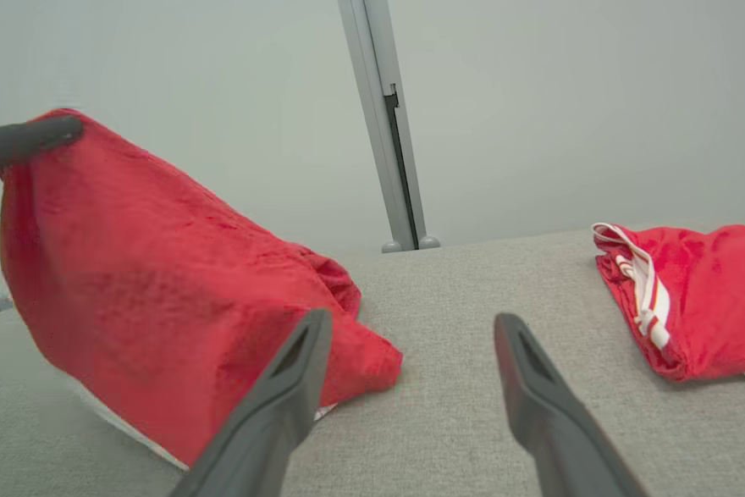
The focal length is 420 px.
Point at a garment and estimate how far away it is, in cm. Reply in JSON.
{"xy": [157, 287], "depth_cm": 20.7}
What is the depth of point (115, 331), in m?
0.213
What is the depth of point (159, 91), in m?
0.663
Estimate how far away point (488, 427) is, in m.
0.242
